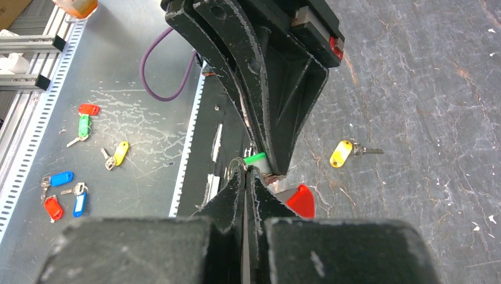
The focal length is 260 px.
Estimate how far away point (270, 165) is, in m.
0.169
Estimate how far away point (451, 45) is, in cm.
43.6
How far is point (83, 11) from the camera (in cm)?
60.8
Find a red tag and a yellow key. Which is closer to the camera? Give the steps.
Red tag: pixel (87, 109), depth ~ 54.1 cm
Yellow key: pixel (340, 156), depth ~ 41.3 cm
Comparison: 41.3 < 54.1
Answer: yellow key
